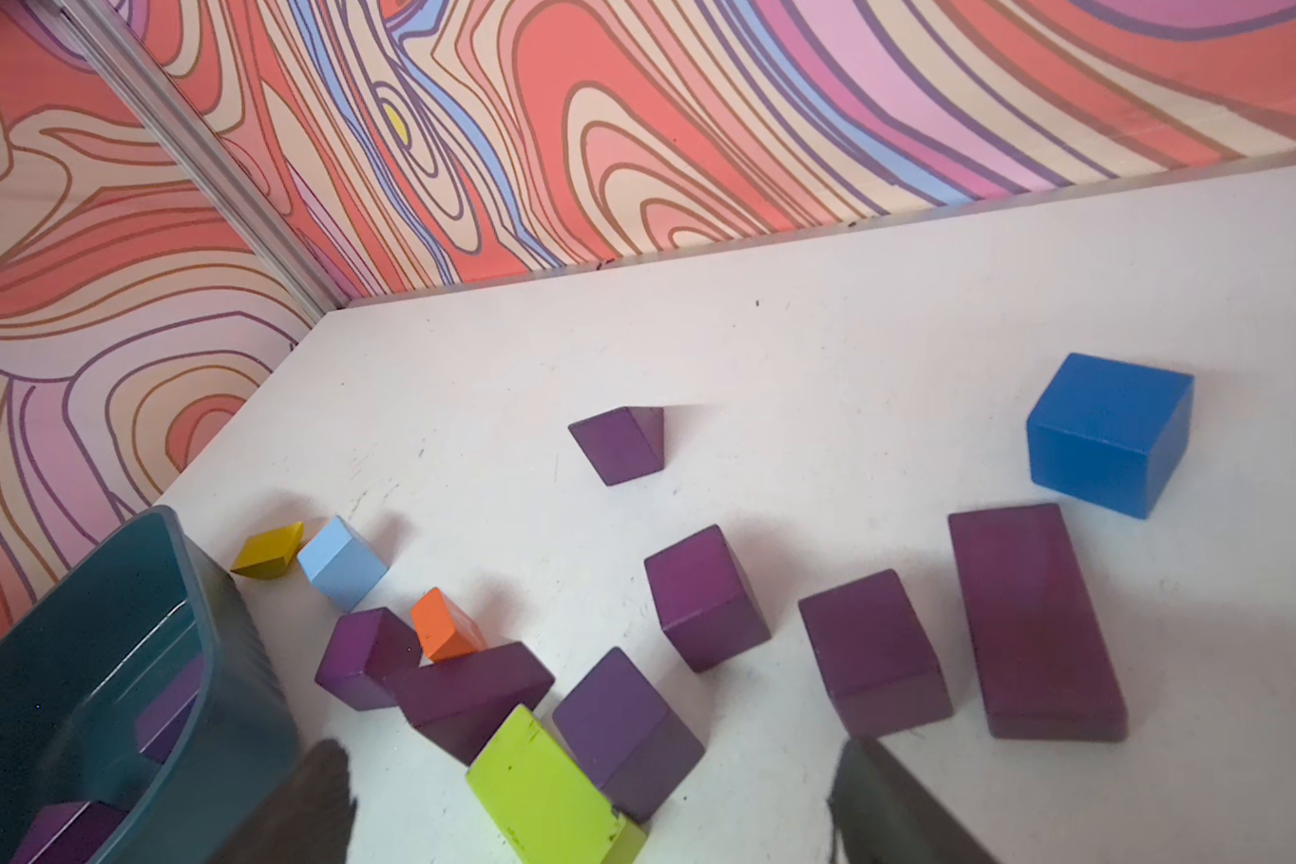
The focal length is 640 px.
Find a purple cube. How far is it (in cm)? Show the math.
Location: (871, 646)
Edge pixels: (822, 676), (928, 639)
Span in pixels = √((928 − 822)² + (676 − 639)²) = 112 px
Physical span ≈ 2.9 cm
Depth = focal length × physical span / span in pixels = 640 × 2.9 / 112 = 16.6 cm
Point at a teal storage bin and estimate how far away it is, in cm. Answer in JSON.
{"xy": [28, 738], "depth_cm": 38.4}
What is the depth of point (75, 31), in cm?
58.4
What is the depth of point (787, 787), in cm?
19.0
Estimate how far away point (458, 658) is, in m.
0.257
